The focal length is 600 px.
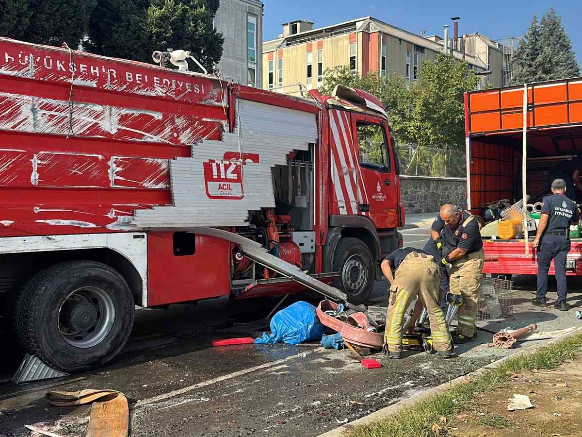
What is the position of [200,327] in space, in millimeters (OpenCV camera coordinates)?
(-1044, 1259, 7029)

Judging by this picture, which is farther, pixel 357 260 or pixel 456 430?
pixel 357 260

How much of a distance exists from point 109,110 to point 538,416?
165 inches

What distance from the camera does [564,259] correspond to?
309 inches

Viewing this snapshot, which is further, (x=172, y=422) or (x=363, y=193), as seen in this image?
(x=363, y=193)

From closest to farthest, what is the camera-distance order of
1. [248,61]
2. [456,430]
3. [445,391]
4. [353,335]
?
[456,430] → [445,391] → [353,335] → [248,61]

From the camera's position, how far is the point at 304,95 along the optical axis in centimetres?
783

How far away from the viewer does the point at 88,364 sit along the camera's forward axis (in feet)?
17.2

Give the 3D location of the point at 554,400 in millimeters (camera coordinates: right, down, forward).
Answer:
(1859, 1281, 4208)

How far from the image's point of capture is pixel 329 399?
14.7ft

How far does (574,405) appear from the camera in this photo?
161 inches

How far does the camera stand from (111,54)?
1609 centimetres

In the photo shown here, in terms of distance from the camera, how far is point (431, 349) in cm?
573

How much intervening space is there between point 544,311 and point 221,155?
4652 mm

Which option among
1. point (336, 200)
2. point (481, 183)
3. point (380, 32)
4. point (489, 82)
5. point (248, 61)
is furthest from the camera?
point (489, 82)

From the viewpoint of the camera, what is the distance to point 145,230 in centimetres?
560

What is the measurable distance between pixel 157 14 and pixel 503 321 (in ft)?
40.5

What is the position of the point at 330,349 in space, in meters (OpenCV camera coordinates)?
(0.39, 1.30, 5.99)

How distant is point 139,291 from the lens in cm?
562

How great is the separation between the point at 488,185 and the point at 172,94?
24.3 feet

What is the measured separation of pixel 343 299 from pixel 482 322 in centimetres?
167

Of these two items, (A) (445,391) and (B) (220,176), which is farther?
(B) (220,176)

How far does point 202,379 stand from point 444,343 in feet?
7.34
